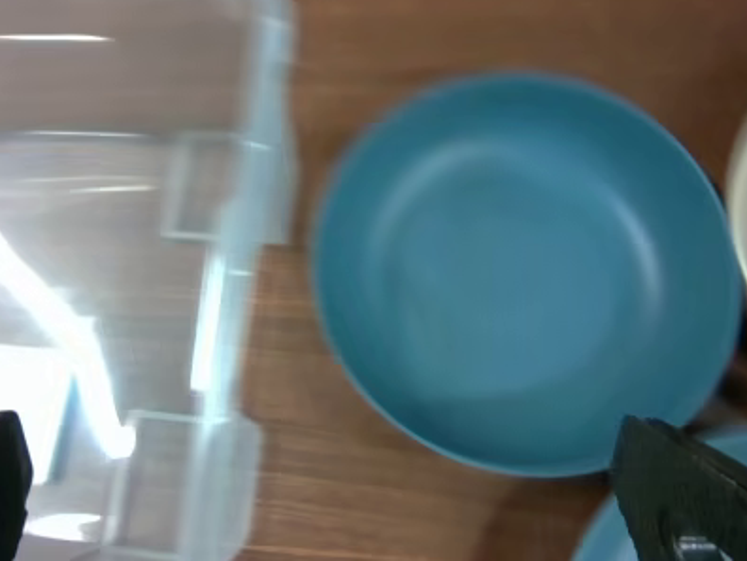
In an unaltered print of this photo, which half, left or right, should you tell a friend to check for the part of the container located at (x=16, y=152)? Return JSON.
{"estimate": "left"}
If you swept your gaze across the photo from one side edge to the other, which edge, left or right, should you start from to reach the blue bowl located at (x=527, y=276) as early as possible? Return JSON.
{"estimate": "right"}
